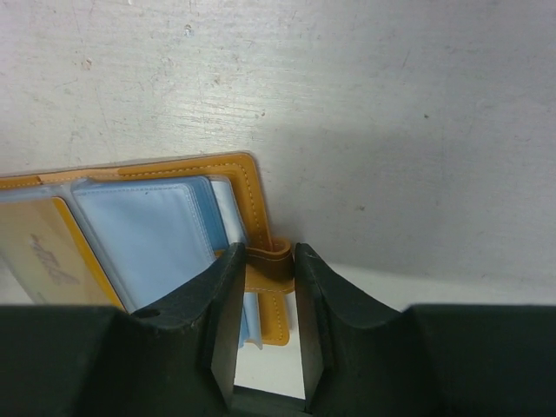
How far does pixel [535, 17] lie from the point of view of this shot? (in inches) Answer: 3.7 inches from the camera.
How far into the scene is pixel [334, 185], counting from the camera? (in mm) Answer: Its depth is about 132 millimeters.
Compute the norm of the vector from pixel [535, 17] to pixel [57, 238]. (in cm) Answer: Roughly 21.0 centimeters.
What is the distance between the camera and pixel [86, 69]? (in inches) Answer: Roughly 4.9 inches.
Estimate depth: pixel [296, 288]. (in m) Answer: Its depth is about 0.131 meters.
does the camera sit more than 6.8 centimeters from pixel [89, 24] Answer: Yes.
